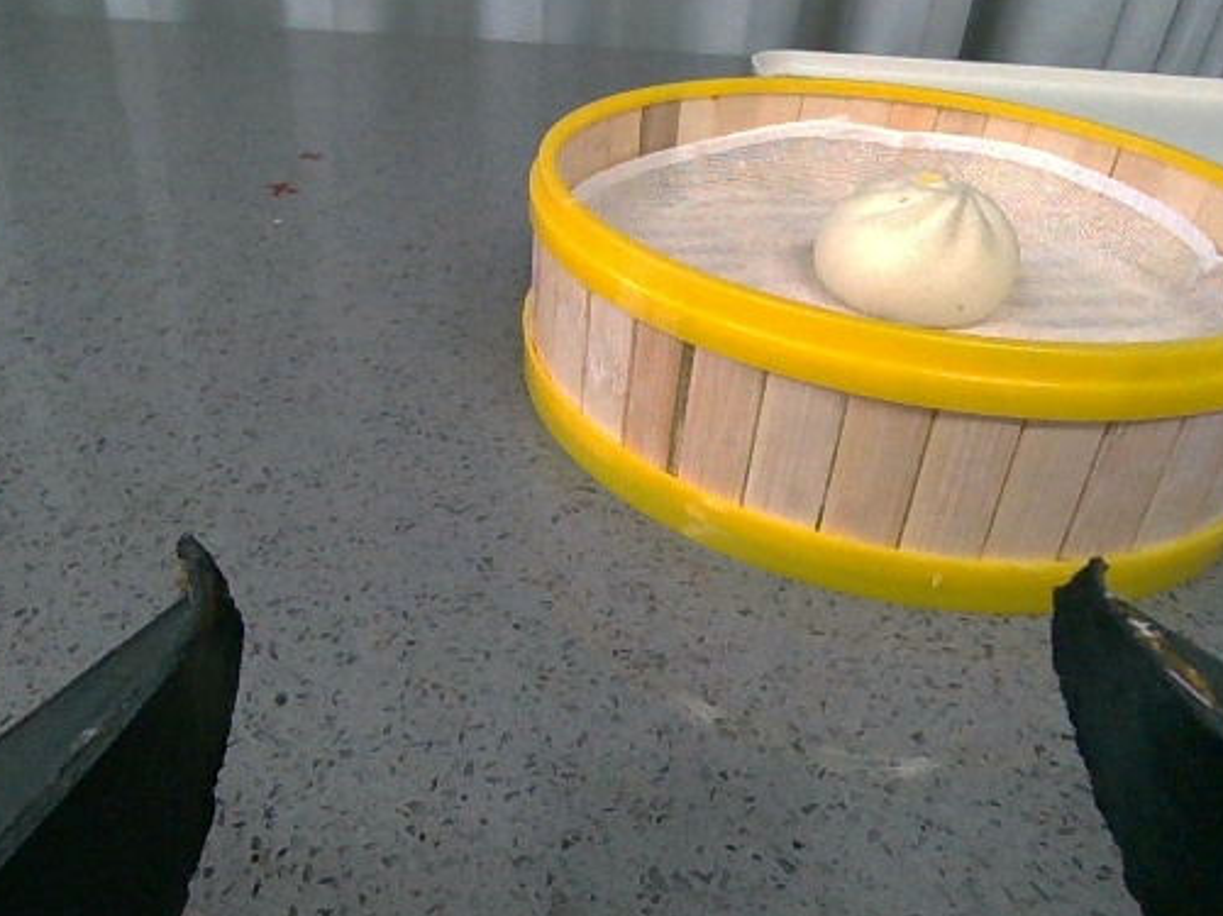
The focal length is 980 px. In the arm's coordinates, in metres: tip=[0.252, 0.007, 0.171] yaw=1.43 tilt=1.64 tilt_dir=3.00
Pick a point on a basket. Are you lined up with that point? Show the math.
Basket: pixel (858, 455)
Where the gripper would land if it went straight down: below the image
Offset right in the image ~ 0.057 m
Offset up in the image ~ 0.098 m
Image right, in the arm's axes = (cos(yaw), sin(yaw)) = (cos(1.43), sin(1.43)) = (0.140, 0.990)
Image up, in the arm's axes = (-sin(yaw), cos(yaw)) = (-0.990, 0.140)
Move = offset right * image right + offset up * image up = 0.057 * (0.140, 0.990) + 0.098 * (-0.990, 0.140) = (-0.089, 0.070) m
New position = tip + move = (0.252, 0.007) + (-0.089, 0.070) = (0.163, 0.077) m
Length of the move = sqrt((-0.089)**2 + 0.070**2) = 0.113 m
Lined up (within 0.02 m)? 0.113 >= 0.02, so no
